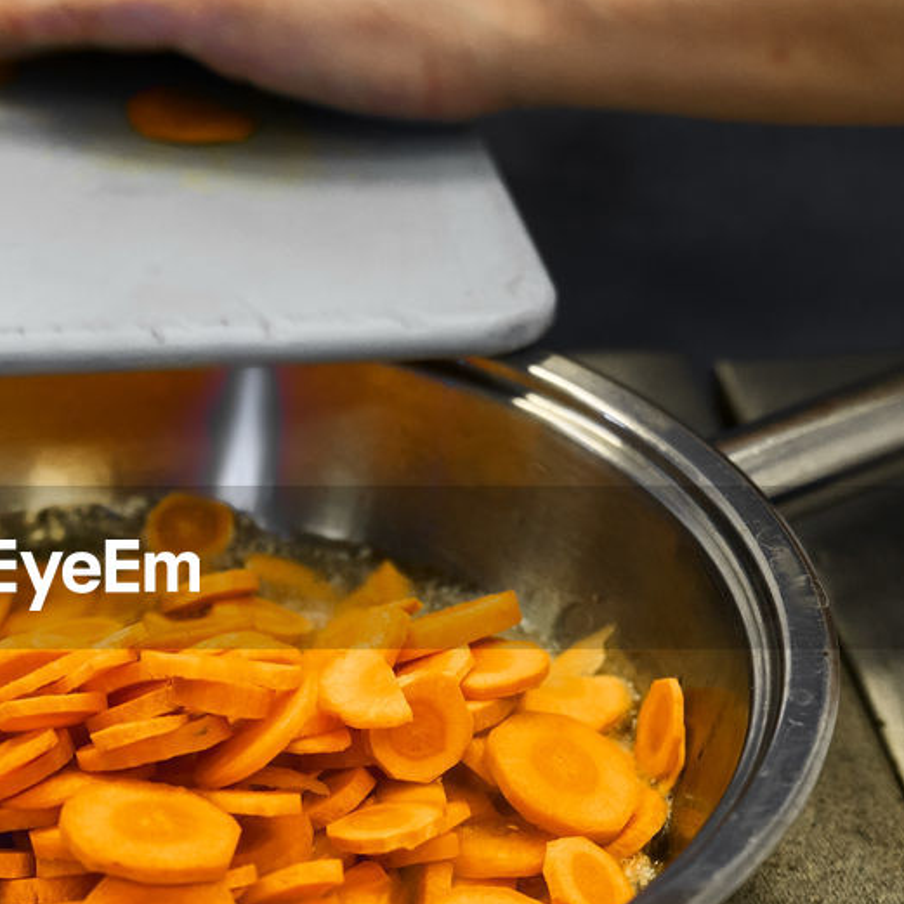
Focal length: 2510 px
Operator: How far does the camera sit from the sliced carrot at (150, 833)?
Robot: approx. 51.3 cm
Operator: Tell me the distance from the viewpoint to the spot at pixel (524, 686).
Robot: approx. 57.2 cm
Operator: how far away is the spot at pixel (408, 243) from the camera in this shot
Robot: approx. 61.8 cm
